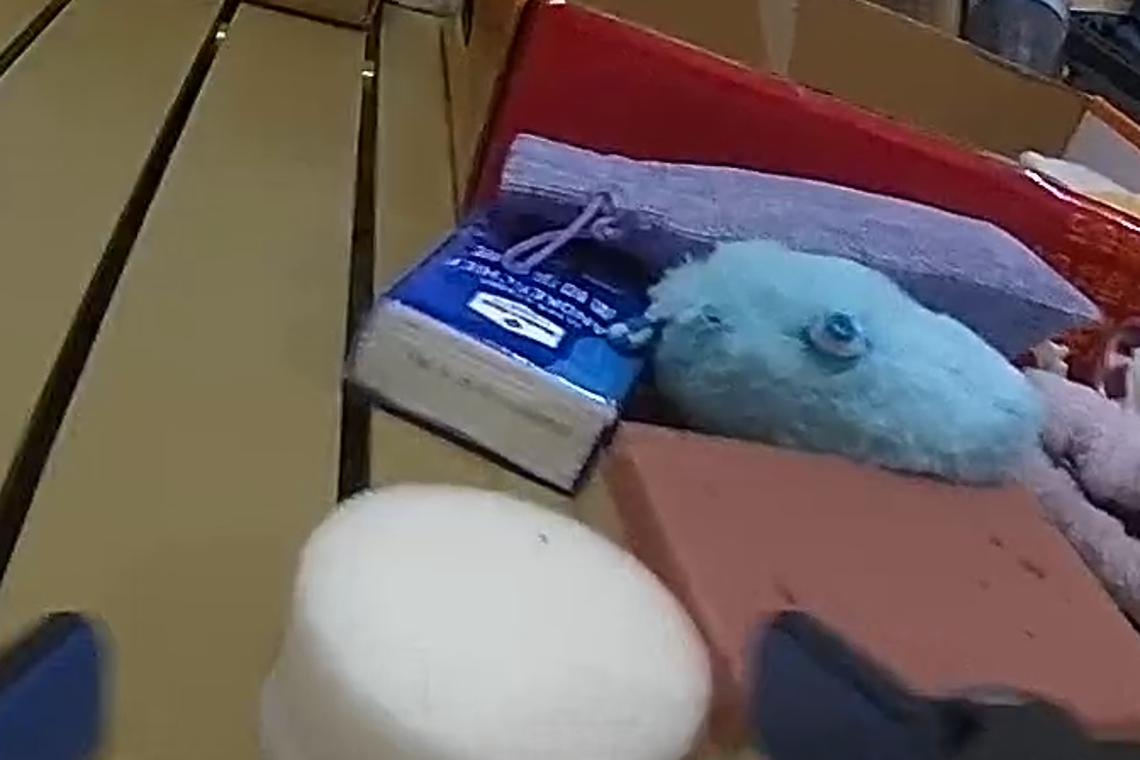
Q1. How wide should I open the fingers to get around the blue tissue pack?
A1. 5.2 cm

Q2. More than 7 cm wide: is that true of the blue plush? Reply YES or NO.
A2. NO

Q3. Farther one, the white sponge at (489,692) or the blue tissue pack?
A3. The blue tissue pack

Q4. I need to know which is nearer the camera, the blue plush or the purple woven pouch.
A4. The blue plush

